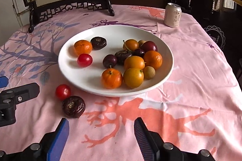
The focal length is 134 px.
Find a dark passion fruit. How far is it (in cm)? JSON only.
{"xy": [73, 106], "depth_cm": 21.3}
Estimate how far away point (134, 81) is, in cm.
22.3
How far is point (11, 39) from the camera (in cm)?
47.3
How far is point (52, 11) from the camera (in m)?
0.527
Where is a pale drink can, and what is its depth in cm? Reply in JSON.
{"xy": [172, 15], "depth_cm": 39.1}
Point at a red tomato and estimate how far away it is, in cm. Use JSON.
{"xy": [85, 60], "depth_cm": 27.3}
